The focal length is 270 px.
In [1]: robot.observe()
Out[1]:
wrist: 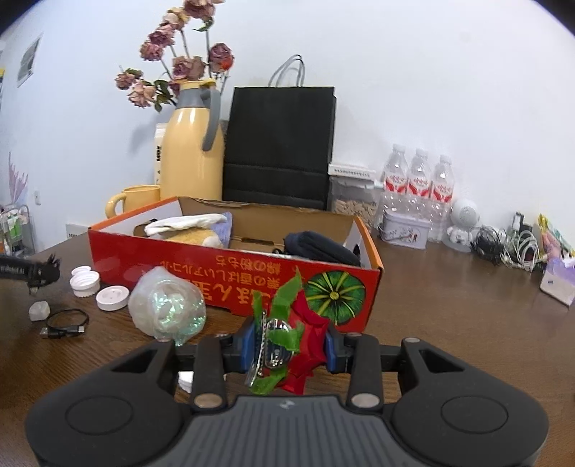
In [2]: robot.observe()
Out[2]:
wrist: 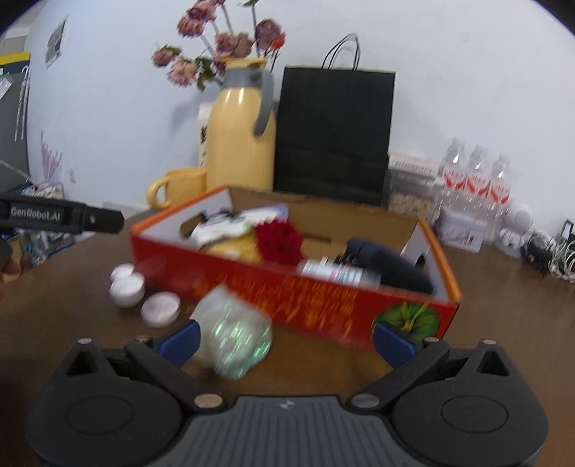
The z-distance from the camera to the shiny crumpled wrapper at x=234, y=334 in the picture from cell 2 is 17.4cm.
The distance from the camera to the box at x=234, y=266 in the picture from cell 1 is 23.4cm.
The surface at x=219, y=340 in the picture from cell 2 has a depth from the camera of 16.9cm.
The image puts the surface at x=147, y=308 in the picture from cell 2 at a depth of 24.0cm.
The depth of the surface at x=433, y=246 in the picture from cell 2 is 27.9cm.
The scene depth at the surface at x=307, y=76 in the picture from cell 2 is 48.2cm.
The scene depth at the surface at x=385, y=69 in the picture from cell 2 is 48.9cm.
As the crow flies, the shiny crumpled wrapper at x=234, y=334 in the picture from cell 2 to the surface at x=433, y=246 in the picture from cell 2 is 24.1cm.
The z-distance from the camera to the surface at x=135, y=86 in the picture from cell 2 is 75.2cm.
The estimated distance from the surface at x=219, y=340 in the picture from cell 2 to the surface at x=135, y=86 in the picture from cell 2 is 108.3cm.
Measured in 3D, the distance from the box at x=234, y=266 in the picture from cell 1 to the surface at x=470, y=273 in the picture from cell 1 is 44.9cm.
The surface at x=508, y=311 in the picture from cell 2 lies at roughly 28.7cm from the camera.
